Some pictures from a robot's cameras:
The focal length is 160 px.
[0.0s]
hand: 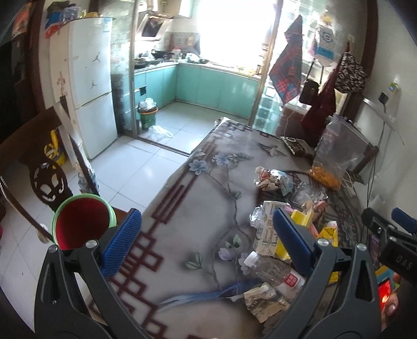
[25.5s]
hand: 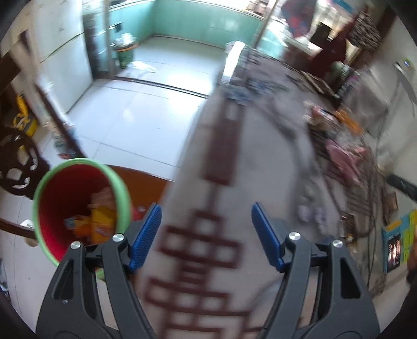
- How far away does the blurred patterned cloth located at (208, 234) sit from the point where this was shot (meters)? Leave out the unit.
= 0.18
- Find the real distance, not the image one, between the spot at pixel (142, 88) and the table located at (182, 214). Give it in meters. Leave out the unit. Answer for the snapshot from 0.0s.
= 2.03
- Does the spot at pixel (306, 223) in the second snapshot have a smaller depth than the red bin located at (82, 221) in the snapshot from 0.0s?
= Yes
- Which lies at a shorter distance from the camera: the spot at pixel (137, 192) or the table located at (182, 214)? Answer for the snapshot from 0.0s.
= table located at (182, 214)
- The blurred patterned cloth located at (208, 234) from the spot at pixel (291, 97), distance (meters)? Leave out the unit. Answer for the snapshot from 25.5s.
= 0.41
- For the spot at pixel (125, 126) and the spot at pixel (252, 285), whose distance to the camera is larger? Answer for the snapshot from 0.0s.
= spot at pixel (125, 126)
